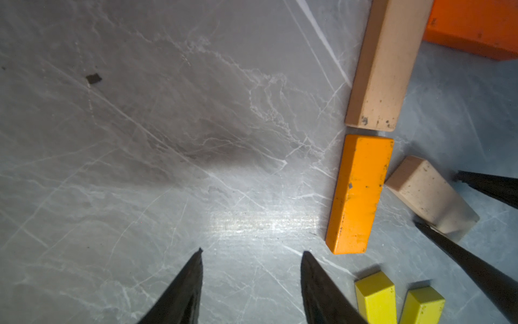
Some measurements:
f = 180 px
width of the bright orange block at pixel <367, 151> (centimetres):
3.1
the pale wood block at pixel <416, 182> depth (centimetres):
13.4
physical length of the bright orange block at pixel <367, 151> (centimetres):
8.6
